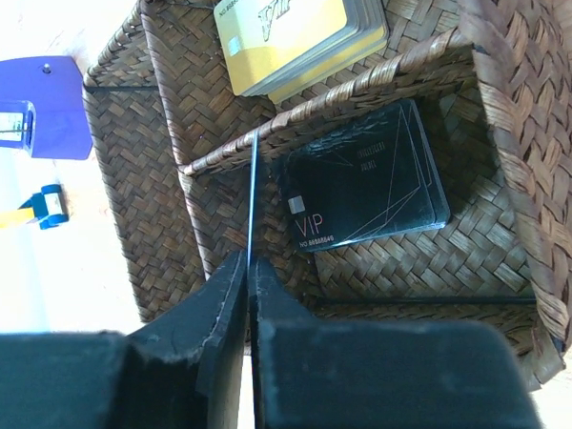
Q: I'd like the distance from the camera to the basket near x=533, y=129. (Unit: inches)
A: The estimated depth of the basket near x=533, y=129 from the camera is 4.4 inches.
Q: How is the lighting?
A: Bright, overexposed at the left
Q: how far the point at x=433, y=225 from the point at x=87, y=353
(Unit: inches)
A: Between the point at x=433, y=225 and the point at x=87, y=353, the distance is 6.5 inches.
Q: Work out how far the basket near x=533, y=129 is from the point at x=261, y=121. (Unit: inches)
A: The basket near x=533, y=129 and the point at x=261, y=121 sit about 6.5 inches from each other.
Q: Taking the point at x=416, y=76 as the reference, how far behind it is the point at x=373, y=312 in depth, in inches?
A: The point at x=373, y=312 sits deeper in the scene than the point at x=416, y=76, by 3.4 inches.
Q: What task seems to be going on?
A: The gripper seems to be handling or sorting cards in a divided woven basket.
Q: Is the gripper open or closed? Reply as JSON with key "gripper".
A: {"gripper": "closed"}
